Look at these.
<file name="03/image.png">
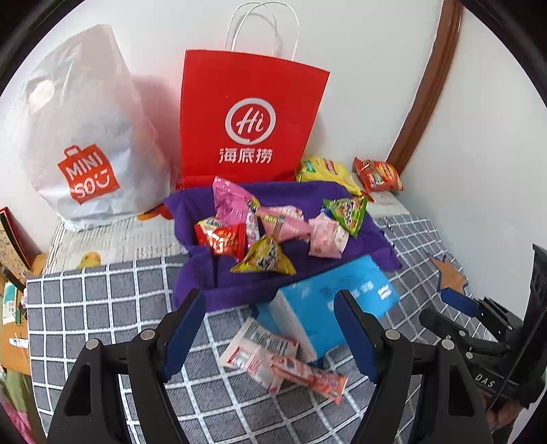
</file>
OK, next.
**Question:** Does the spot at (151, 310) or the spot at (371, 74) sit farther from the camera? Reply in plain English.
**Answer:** the spot at (371, 74)

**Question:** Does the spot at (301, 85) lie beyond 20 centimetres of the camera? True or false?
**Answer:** true

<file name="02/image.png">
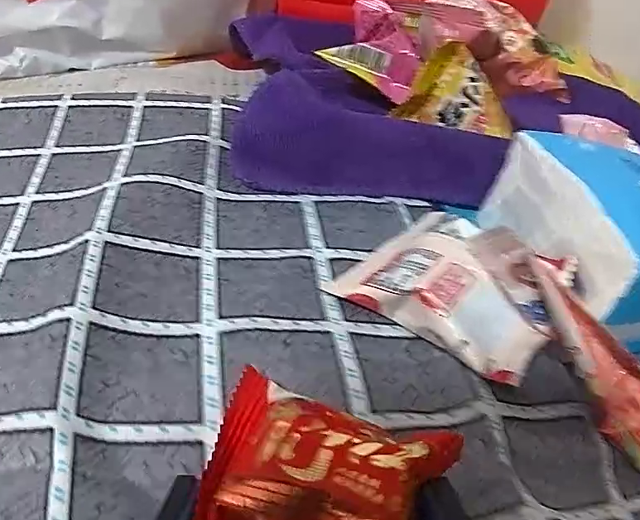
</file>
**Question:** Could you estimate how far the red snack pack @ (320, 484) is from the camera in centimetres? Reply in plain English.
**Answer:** 9.3 centimetres, roughly.

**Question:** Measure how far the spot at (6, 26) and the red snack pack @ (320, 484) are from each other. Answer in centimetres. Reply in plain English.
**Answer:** Approximately 38.4 centimetres.

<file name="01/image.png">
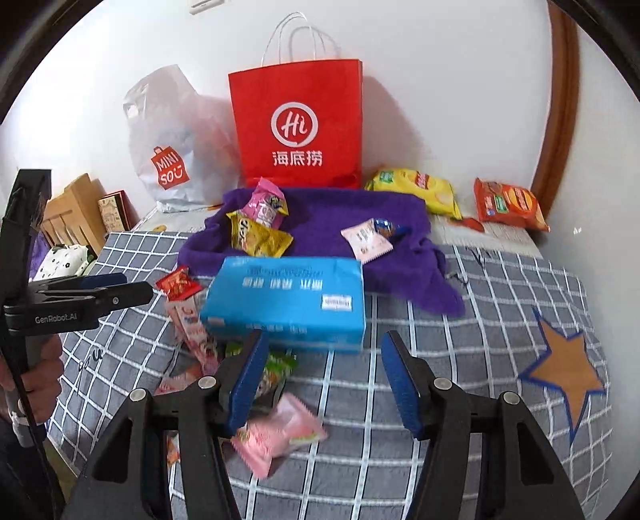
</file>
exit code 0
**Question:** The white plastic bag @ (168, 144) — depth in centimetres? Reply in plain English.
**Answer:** The white plastic bag @ (168, 144) sits about 35.4 centimetres away.

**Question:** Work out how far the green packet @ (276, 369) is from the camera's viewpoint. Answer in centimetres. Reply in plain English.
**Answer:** Somewhere near 21.0 centimetres.

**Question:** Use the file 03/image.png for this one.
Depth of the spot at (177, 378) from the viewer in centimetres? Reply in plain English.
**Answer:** It's about 17.5 centimetres away.

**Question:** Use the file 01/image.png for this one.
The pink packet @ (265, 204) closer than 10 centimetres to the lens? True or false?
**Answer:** false

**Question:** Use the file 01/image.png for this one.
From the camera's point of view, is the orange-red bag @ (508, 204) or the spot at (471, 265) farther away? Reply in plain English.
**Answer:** The farther one is the orange-red bag @ (508, 204).

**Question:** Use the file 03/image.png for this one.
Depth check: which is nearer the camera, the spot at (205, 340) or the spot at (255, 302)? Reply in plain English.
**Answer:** The spot at (205, 340) sits closer.

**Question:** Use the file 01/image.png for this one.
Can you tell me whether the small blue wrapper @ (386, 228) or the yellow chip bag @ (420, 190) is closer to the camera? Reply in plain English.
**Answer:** I'd say the small blue wrapper.

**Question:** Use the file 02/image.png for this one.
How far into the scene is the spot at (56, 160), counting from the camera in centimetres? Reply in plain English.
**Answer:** Roughly 22.2 centimetres from the viewpoint.

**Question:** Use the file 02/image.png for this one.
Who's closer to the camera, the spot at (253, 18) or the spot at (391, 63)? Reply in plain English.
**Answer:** Pretty sure it's the spot at (391, 63).

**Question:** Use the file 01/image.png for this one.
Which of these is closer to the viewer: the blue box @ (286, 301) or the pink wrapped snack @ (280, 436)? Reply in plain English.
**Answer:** I'd say the pink wrapped snack.

